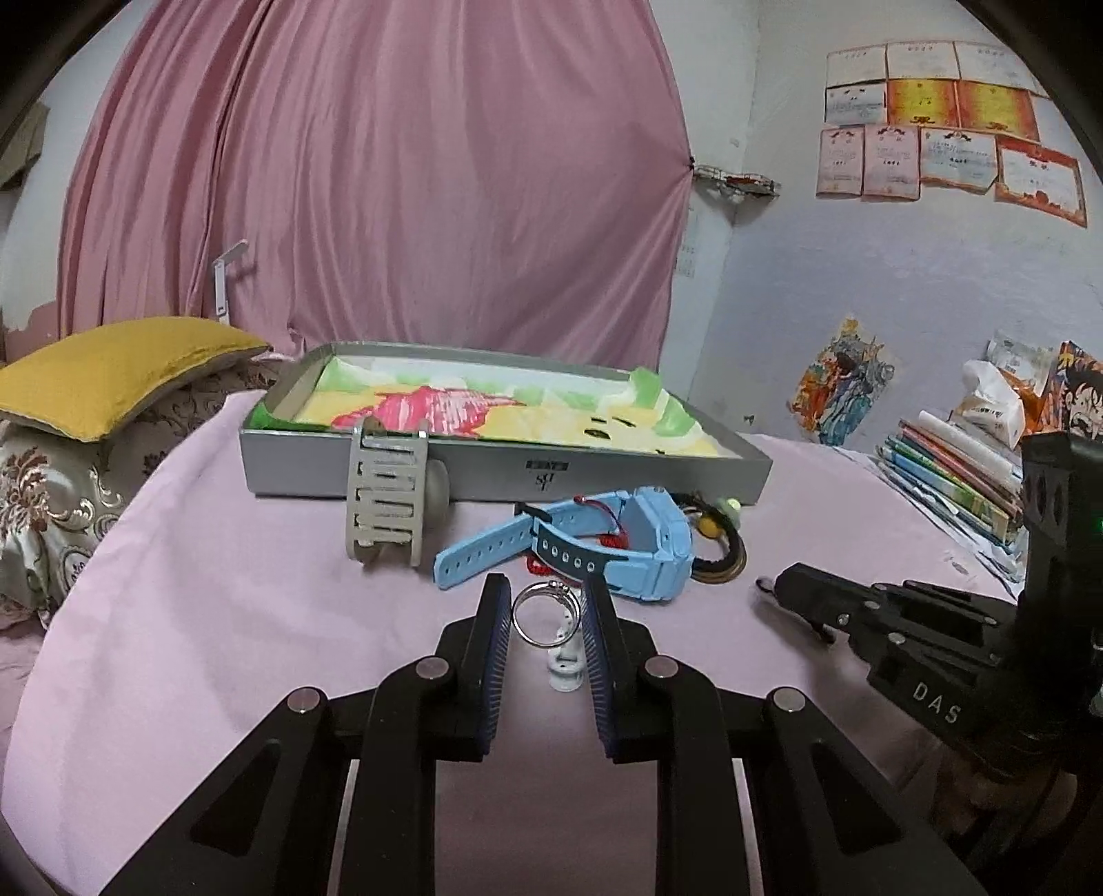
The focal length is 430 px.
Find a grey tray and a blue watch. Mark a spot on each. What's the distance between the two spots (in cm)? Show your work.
Grey tray: pixel (293, 464), depth ≈ 18.7 cm
Blue watch: pixel (653, 571), depth ≈ 16.9 cm
Gap in the image plane ≈ 17.7 cm
Depth gap = 18.7 − 16.9 = 1.8 cm
Straight-line distance = √(gap in the image plane² + depth gap²) = √(17.7² + 1.8²) = 17.8 cm
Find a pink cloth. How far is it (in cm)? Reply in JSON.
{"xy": [438, 172], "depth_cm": 100.8}
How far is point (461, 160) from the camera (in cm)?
100.0
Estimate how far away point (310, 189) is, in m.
0.931
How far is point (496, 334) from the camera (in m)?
1.326
